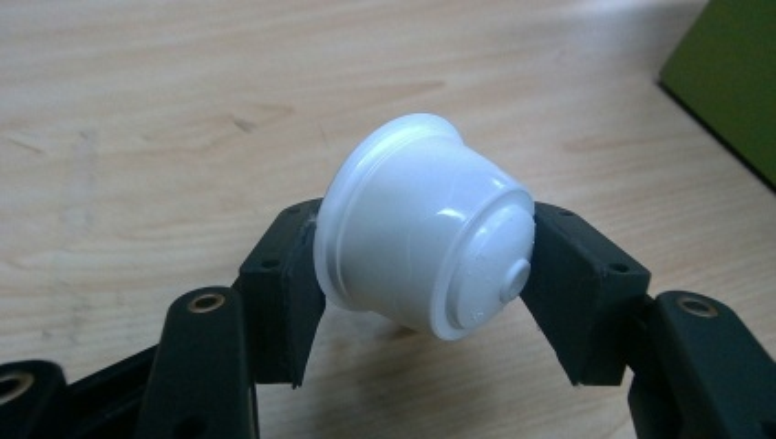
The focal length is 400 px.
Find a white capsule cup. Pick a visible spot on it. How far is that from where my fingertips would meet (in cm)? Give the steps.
Where the fingertips would meet: pixel (421, 246), depth ≈ 11.4 cm
White capsule cup: pixel (423, 233), depth ≈ 7.9 cm
Ahead = object depth - fingertip depth = 7.9 - 11.4 = -3.5 cm
Right of the fingertips ≈ -0.3 cm
Down from the fingertips ≈ -0.5 cm
Total distance = √(ahead² + right² + down²) = √((-3.5)² + (-0.3)² + (-0.5)²) = 3.5 cm
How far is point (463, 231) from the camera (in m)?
0.08
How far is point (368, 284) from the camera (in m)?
0.09
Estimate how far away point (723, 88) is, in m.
0.17
